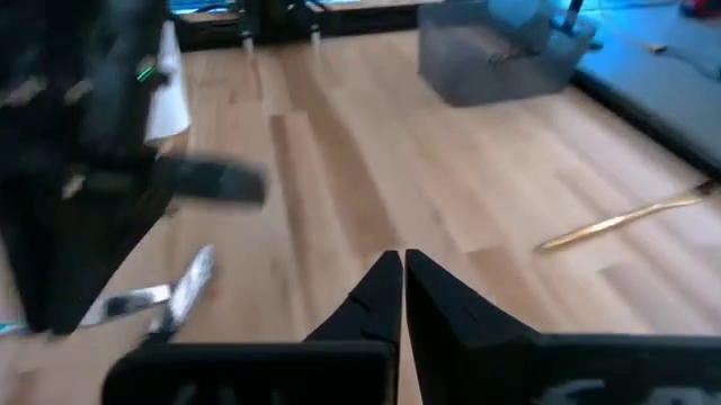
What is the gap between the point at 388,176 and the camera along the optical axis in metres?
0.360

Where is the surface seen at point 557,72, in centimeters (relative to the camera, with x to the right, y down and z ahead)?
(23.8, -16.4, 45.7)

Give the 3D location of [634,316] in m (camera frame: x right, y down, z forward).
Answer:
(0.188, 0.080, 0.255)

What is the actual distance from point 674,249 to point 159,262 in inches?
16.35

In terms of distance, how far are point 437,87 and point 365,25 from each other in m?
0.237

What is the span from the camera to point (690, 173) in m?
0.366

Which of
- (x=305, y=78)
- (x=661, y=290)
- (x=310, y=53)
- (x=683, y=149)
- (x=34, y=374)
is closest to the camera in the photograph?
(x=34, y=374)

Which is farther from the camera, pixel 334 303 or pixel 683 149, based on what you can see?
pixel 683 149

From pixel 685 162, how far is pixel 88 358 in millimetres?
550

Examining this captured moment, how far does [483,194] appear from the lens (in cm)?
34.3

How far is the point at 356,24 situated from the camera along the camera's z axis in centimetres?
62.3

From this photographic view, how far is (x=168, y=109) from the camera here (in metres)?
0.375

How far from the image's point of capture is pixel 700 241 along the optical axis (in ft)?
0.999

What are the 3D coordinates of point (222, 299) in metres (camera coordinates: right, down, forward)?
(-0.104, 0.069, 0.261)

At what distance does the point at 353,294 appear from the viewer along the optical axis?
75 millimetres

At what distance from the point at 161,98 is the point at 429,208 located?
28.6cm

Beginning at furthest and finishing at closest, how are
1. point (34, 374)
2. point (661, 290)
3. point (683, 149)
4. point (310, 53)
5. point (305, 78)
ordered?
point (310, 53) > point (305, 78) > point (683, 149) > point (661, 290) > point (34, 374)

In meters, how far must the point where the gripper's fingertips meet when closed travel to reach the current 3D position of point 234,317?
0.185

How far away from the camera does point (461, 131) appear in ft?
1.369

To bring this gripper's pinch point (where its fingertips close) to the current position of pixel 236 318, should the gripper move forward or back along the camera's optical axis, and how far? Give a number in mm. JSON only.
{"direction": "forward", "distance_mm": 142}

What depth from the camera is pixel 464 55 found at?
0.410 meters

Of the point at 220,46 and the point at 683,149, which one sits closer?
the point at 683,149

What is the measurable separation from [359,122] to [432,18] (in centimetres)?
20.7

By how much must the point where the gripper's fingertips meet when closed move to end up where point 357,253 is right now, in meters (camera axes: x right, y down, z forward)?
(-0.019, 0.022, 0.183)

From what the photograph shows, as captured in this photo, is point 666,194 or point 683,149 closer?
point 666,194

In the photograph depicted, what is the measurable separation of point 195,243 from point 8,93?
187mm

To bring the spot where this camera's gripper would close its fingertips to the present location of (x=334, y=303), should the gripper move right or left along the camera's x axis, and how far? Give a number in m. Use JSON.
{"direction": "left", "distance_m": 0.035}
